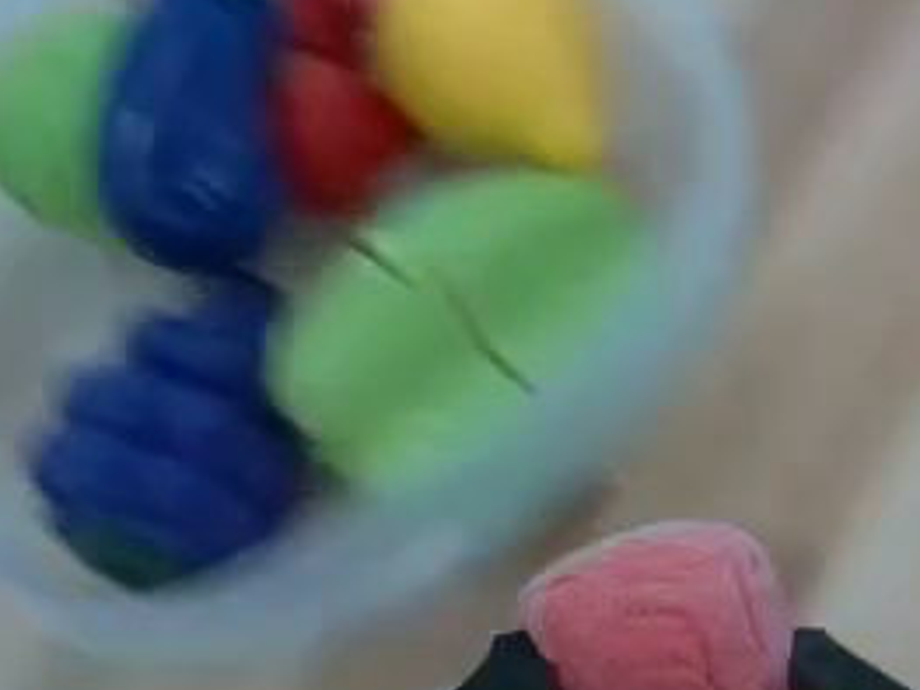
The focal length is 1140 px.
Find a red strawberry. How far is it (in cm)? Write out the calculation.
Position in the image: (348, 138)
Endpoints: (278, 100), (380, 179)
Size in the image = sqrt((380 - 278)^2 + (179 - 100)^2) = 129 px
True size: about 2.5 cm
Distance from the camera = focal length * true size / size in the image = 1140 * 2.5 / 129 = 22.1 cm
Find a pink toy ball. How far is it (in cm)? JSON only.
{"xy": [659, 618], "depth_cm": 9.9}
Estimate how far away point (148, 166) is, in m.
0.208
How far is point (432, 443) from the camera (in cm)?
19.2
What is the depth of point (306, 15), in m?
0.236
